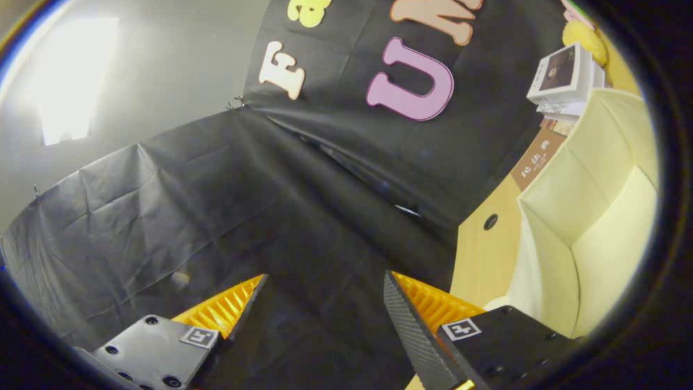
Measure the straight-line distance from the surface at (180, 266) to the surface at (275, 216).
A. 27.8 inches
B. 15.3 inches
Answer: B
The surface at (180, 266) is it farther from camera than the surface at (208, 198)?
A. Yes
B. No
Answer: B
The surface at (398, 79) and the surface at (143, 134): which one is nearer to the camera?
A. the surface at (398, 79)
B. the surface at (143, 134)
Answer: A
